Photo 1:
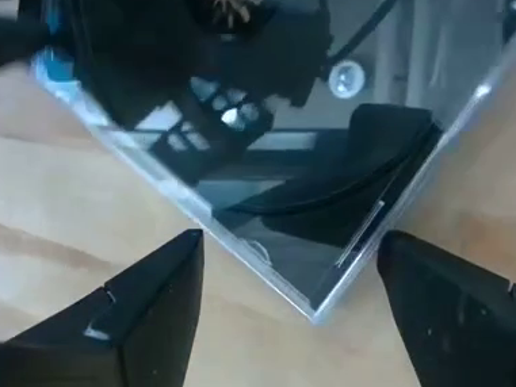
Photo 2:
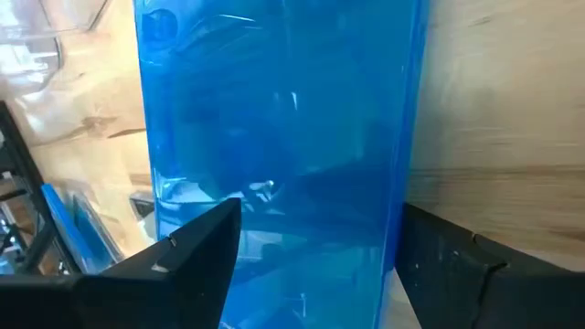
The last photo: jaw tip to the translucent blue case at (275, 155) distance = 3 cm
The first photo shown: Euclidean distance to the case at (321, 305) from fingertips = 2 cm
